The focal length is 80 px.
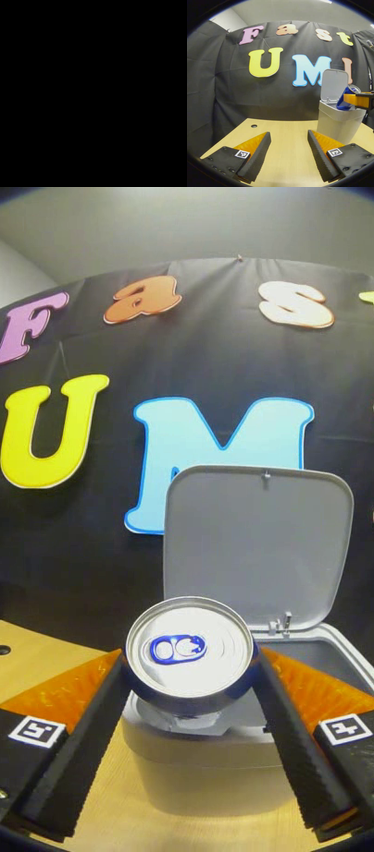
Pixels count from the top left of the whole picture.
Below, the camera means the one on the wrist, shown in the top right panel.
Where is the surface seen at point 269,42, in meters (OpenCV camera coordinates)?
(-0.124, -0.603, 0.720)

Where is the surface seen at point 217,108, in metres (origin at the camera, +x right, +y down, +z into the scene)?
(-0.839, 0.216, 0.855)

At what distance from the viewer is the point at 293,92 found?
0.752 metres

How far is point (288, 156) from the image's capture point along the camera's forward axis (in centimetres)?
32.1

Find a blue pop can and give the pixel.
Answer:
[341,103]

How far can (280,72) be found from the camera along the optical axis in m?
0.744

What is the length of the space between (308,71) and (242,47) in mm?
790

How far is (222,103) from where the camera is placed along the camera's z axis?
84.0 centimetres

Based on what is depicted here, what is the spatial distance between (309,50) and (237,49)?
812mm

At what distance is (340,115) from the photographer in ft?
0.798

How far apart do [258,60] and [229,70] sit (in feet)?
1.198

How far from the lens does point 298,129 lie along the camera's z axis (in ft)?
2.015

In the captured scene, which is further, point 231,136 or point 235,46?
point 235,46

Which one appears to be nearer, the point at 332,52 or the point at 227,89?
the point at 332,52

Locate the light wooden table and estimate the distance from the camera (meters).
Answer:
[282,130], 0.621 meters

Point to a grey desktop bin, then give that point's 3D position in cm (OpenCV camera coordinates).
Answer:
(339, 122), at (22.9, 12.6, 24.4)

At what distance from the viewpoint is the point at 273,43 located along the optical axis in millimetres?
717

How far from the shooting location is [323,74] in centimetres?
42.1

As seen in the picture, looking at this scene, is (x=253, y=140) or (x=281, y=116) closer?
(x=253, y=140)

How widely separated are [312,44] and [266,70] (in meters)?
0.577
